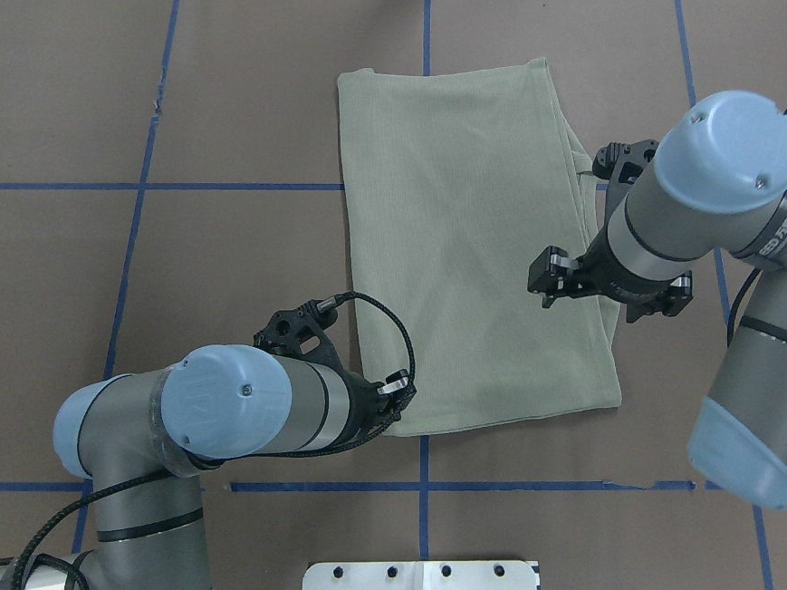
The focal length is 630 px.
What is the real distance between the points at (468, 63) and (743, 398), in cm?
70.5
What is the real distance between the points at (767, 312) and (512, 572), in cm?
45.1
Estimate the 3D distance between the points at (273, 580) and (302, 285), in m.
0.354
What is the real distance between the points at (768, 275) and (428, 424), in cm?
43.0
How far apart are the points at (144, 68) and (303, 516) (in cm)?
70.2
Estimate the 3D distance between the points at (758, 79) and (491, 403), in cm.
65.3
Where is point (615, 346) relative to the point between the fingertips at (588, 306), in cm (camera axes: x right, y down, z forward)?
6.7, 6.1, 13.7
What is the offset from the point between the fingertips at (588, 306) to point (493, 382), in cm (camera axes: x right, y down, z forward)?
-9.4, 10.0, 10.2
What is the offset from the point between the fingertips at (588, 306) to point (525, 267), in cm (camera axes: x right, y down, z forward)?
-4.5, -4.1, 17.1
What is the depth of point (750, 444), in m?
0.406
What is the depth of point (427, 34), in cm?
99.0
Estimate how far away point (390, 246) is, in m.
0.851
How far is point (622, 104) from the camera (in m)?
0.947
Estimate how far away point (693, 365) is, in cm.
81.5
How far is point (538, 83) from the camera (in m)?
0.944
